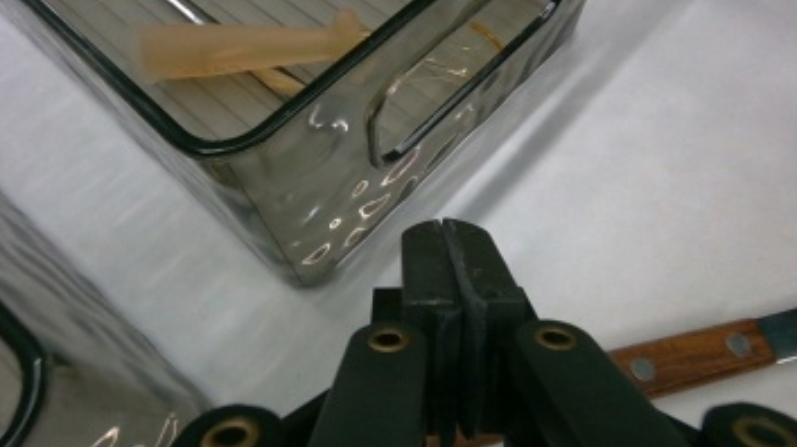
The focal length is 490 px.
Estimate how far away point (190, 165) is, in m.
0.10
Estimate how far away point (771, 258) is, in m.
0.15
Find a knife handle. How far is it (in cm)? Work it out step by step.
Pixel: (694, 355)
Endpoints: (686, 332), (699, 382)
Size in the image = √((699 − 686)² + (382 − 332)²) = 52 px
Physical size ≈ 1.3 cm
Distance from the camera = focal length × physical size ÷ size in the image = 490 × 1.3 ÷ 52 = 12.2 cm
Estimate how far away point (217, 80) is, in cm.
18.1
